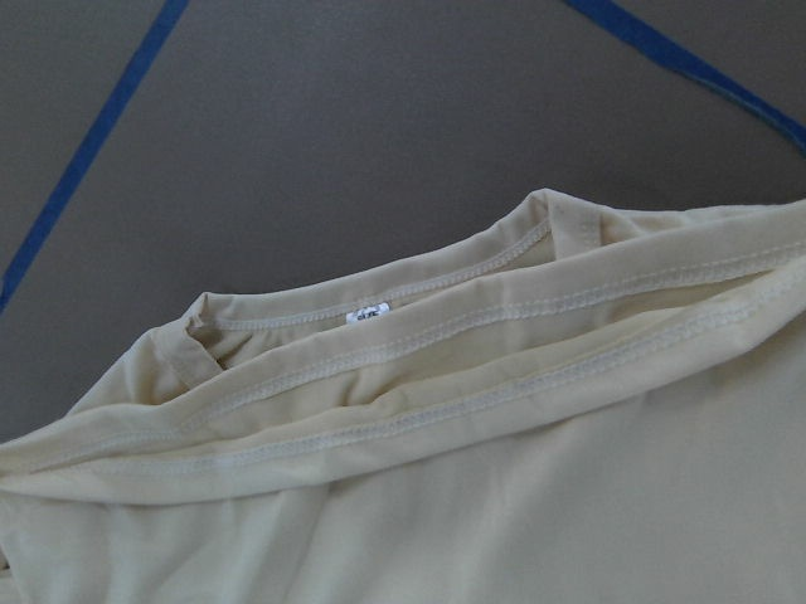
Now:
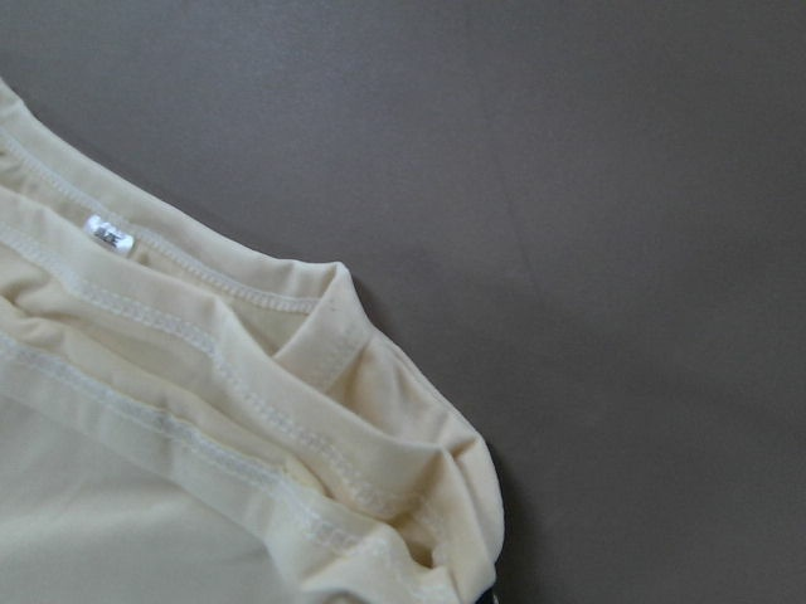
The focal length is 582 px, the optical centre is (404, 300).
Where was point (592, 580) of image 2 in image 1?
out of view
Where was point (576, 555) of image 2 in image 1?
out of view
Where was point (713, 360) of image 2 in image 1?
out of view
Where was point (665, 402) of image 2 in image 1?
out of view
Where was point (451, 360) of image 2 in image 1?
out of view
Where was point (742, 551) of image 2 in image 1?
out of view
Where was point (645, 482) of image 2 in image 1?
out of view
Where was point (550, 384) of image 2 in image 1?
out of view
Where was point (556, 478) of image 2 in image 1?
out of view
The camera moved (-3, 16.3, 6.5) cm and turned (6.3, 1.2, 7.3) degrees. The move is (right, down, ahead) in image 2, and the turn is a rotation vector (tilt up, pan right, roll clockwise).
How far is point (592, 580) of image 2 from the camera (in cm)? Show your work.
Same point in image 1: out of view, so can't triangulate
Depth by eye ≈ 16.3 cm
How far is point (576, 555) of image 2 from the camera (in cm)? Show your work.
Same point in image 1: out of view, so can't triangulate
Depth by eye ≈ 16.4 cm
